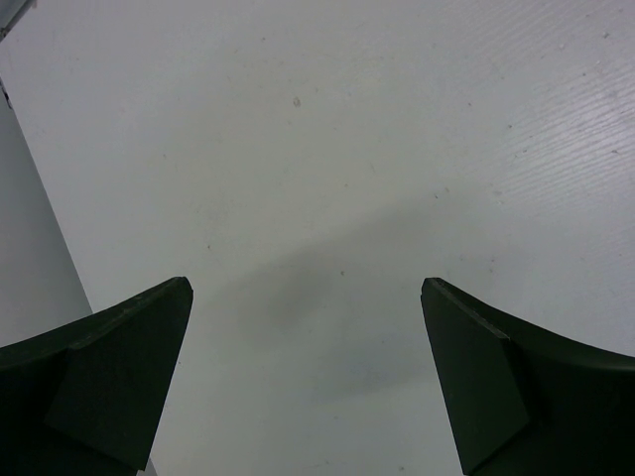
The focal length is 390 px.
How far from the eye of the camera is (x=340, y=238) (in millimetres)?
282

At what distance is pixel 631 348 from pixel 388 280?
146 mm

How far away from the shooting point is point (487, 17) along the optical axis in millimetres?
229

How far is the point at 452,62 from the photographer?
0.240m

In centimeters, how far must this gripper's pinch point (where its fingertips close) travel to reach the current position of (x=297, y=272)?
15.1

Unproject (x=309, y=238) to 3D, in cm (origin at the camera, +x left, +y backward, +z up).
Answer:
(0.9, -29.3, 0.0)

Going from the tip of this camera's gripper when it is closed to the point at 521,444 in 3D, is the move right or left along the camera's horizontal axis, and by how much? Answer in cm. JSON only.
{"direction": "right", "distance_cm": 4.6}

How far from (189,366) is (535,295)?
0.974 ft

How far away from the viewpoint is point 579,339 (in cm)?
22.5

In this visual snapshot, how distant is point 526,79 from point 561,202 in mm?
75

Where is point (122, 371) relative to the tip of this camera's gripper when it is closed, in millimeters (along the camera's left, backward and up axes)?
(46, 52, -18)

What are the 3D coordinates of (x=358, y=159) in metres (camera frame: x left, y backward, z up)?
(-0.027, -0.271, 0.056)

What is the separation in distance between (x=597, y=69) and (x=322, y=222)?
0.620ft

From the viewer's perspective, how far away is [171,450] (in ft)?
1.240

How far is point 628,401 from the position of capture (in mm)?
49

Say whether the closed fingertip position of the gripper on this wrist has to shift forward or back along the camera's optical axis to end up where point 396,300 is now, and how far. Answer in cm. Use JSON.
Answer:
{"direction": "forward", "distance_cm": 12.0}

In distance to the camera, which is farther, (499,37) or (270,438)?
(270,438)

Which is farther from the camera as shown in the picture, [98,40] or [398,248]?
[98,40]

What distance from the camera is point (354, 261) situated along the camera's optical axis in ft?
0.917

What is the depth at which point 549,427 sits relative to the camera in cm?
6.6

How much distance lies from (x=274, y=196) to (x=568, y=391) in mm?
260

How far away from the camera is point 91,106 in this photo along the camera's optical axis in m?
0.375

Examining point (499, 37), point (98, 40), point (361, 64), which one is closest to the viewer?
point (499, 37)

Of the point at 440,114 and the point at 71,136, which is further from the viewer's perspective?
the point at 71,136

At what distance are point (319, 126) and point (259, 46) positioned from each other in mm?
82

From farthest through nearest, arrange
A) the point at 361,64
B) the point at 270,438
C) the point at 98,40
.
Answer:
the point at 98,40 → the point at 270,438 → the point at 361,64

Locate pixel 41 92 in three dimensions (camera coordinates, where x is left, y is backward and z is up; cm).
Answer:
(30.0, -40.3, 15.5)
